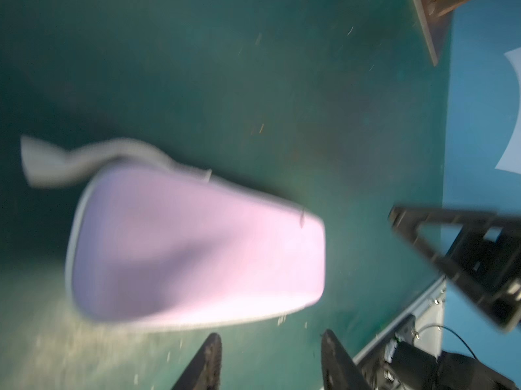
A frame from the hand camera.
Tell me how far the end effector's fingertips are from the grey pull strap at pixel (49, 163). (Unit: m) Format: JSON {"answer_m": 0.144}
